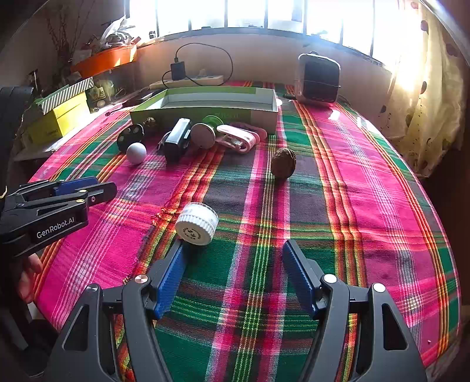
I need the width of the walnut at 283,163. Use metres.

Looks like 0.025 m.

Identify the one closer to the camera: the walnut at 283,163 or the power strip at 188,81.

That would be the walnut.

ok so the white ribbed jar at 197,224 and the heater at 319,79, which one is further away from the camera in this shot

Looks like the heater.

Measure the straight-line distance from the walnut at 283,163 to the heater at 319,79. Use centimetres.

Approximately 32.6 cm.

